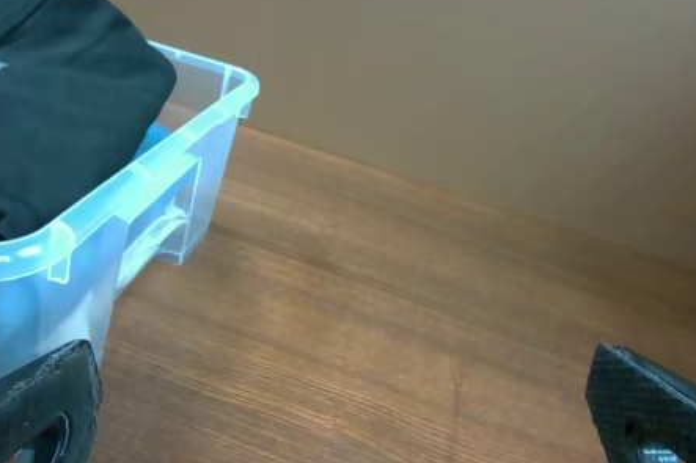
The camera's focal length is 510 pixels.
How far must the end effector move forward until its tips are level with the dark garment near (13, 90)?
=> 20.2 centimeters.
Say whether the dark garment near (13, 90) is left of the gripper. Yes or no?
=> Yes.
